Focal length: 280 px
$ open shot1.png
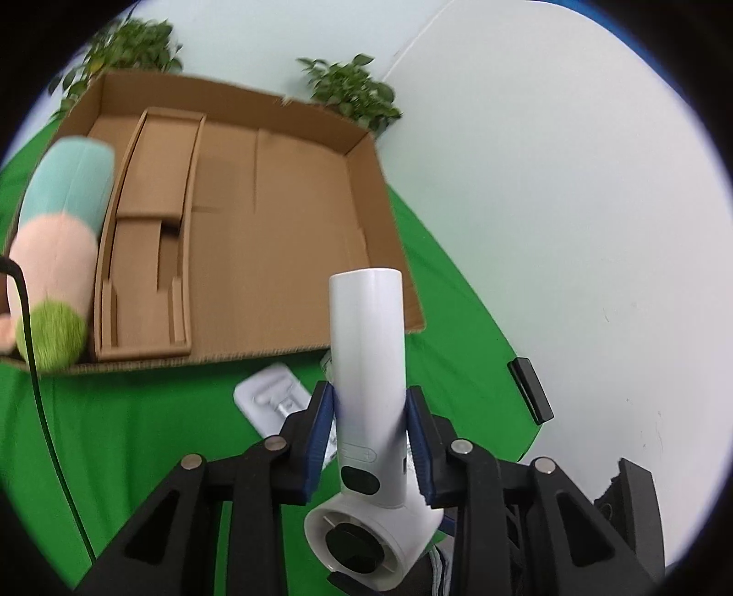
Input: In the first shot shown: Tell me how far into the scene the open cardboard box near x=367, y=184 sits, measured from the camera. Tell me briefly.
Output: Maybe 0.39 m.
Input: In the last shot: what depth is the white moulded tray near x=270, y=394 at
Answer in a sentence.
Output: I'd say 0.25 m.
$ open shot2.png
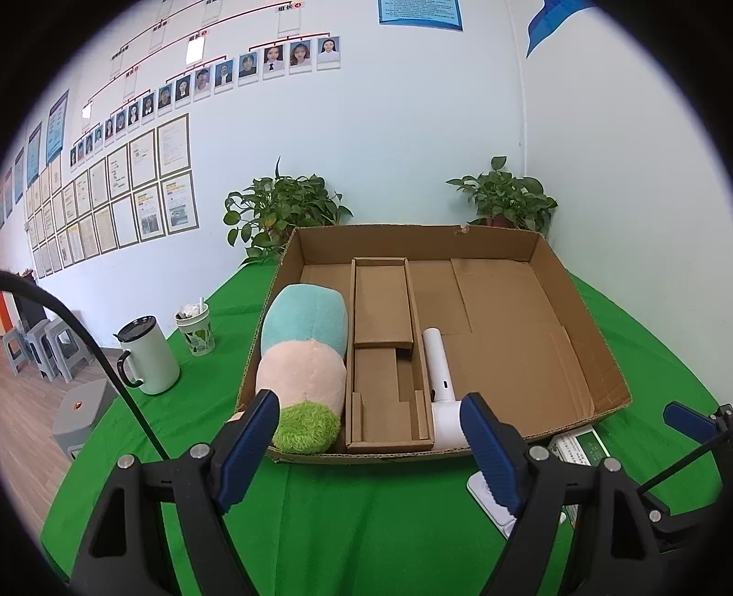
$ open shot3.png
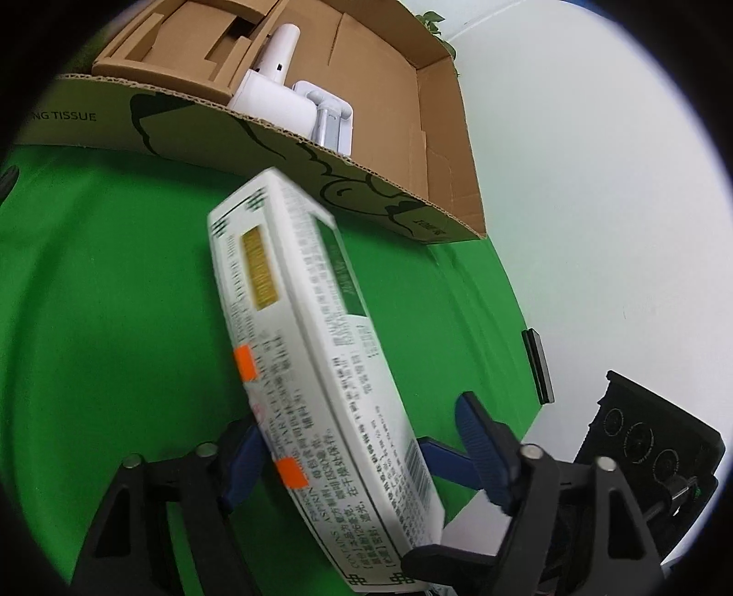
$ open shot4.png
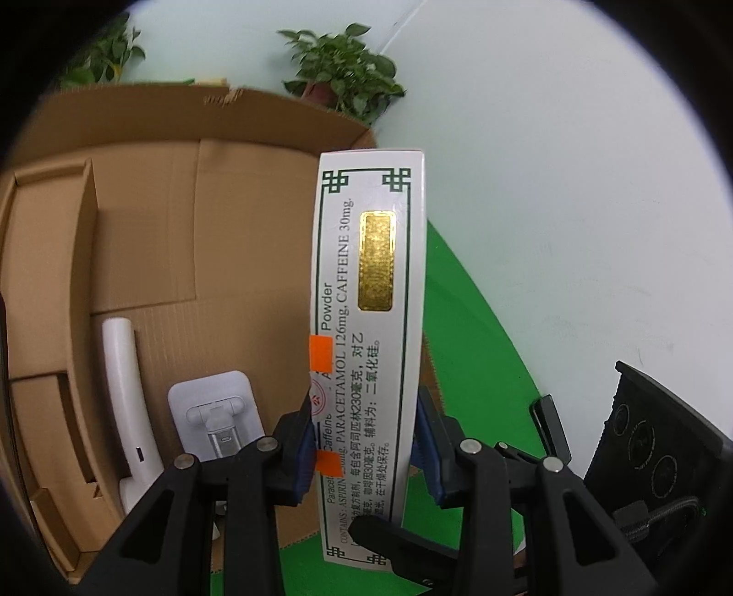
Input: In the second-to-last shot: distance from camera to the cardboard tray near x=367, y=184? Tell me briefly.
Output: Somewhere near 0.16 m.
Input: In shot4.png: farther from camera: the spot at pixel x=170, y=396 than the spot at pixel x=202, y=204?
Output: nope
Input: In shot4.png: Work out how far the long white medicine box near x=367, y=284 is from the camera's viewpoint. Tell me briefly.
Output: Looks like 0.09 m.
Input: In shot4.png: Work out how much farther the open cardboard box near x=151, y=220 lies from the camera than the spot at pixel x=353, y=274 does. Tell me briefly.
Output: About 0.10 m further away.
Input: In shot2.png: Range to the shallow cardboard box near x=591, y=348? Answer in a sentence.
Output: That's 0.30 m.
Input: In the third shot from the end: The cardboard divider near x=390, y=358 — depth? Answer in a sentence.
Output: The depth is 0.32 m.
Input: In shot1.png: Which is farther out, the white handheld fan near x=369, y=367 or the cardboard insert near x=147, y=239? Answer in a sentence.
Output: My answer is the cardboard insert.
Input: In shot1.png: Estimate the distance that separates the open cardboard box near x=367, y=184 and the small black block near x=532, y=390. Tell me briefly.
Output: Roughly 0.51 m.
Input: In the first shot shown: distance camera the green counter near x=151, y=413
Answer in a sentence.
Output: The green counter near x=151, y=413 sits about 0.17 m away.
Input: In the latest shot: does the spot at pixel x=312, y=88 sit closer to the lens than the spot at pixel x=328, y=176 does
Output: nope
